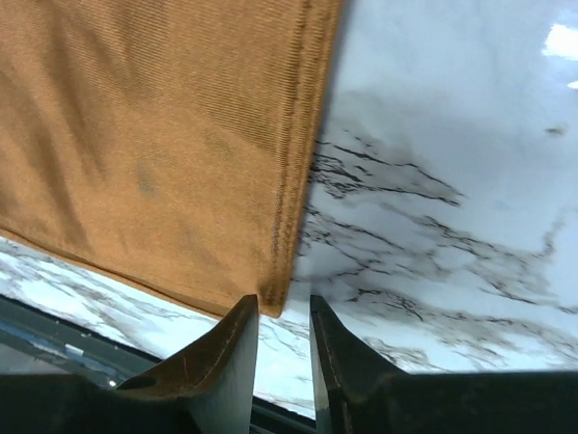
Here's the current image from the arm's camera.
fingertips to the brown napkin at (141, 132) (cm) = 7.4
